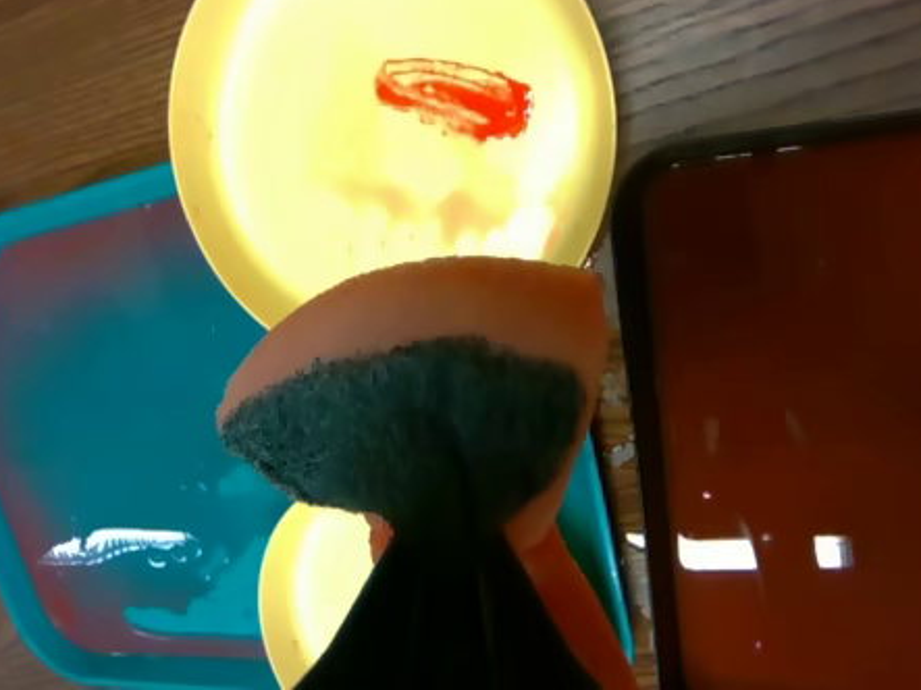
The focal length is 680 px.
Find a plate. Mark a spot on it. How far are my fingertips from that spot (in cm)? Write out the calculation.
Where the fingertips would meet: at (445, 561), depth ≈ 9.5 cm
Plate: at (391, 117), depth ≈ 27.2 cm
Forward = object depth - fingertip depth = 27.2 - 9.5 = 17.7 cm
Right of the fingertips ≈ -2.2 cm
Down from the fingertips ≈ -11.4 cm
Straight-line distance = √(forward² + right² + down²) = √(17.7² + (-2.2)² + (-11.4)²) = 21.2 cm
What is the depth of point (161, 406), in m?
0.373
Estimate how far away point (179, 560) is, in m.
0.400
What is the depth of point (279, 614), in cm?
35.6
